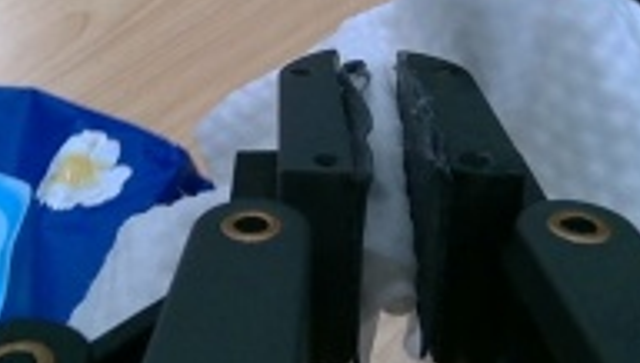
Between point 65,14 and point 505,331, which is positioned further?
point 65,14

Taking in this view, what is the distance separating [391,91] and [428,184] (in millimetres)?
29

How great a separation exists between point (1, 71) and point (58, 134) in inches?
3.96

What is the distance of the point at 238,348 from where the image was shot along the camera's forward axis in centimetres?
5.9

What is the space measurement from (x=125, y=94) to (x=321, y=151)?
0.183 metres

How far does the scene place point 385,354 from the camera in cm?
19.5

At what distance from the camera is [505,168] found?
7.9 cm

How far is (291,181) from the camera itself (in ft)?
0.258

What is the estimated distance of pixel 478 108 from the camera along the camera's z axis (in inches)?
3.61

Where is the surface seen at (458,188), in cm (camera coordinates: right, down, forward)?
(1.5, 0.1, 7.9)

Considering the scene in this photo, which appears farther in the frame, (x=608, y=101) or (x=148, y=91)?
(x=148, y=91)

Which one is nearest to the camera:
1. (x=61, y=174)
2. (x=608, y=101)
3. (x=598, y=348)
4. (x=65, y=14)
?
(x=598, y=348)

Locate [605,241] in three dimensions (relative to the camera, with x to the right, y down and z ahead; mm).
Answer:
(27, 6, 71)

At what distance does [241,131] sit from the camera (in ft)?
0.419

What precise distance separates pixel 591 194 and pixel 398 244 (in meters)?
0.031

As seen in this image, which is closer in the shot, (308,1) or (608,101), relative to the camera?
(608,101)

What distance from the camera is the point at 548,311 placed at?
0.067m

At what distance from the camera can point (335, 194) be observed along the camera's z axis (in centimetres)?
7.9

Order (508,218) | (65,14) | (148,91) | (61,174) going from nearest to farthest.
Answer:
(508,218), (61,174), (148,91), (65,14)

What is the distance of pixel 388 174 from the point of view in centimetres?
9.7

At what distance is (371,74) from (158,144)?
72 mm

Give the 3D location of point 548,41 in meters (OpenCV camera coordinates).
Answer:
(0.035, -0.022, 0.110)
